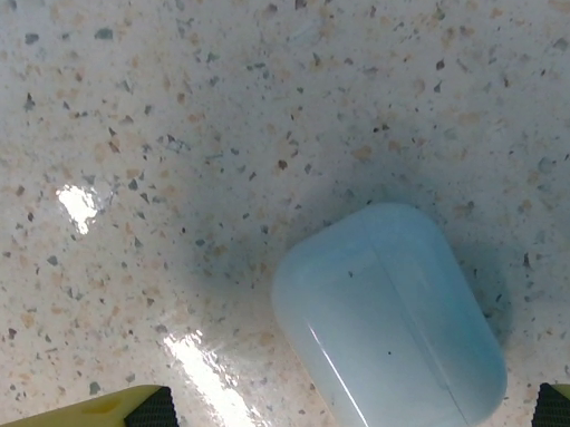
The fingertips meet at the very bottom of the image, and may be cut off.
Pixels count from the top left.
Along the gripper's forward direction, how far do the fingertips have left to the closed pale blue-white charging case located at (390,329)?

1.1 cm

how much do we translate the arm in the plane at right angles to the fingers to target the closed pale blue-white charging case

0.8 cm right and 1.2 cm up

